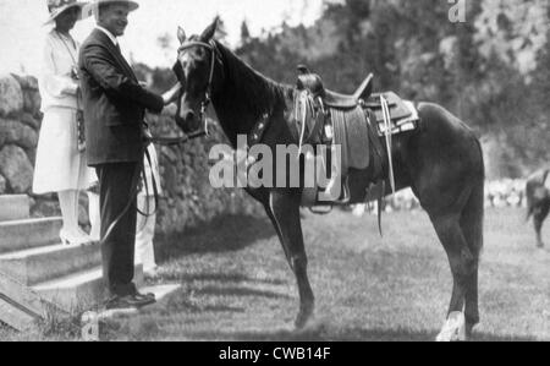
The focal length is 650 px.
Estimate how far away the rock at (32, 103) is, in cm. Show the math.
Opposite edges: (32, 89), (32, 113)
True size: about 27.5 cm
Size in the image = 113 - 89 = 24 px
Depth = focal length * true size / size in the image = 650 * 27.5 / 24 = 744.8 cm
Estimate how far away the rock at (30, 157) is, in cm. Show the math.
Opposite edges: (28, 148), (33, 165)
True size: about 19.7 cm
Size in the image = sqrt((33 - 28)^2 + (165 - 148)^2) = 18 px
Depth = focal length * true size / size in the image = 650 * 19.7 / 18 = 711.4 cm
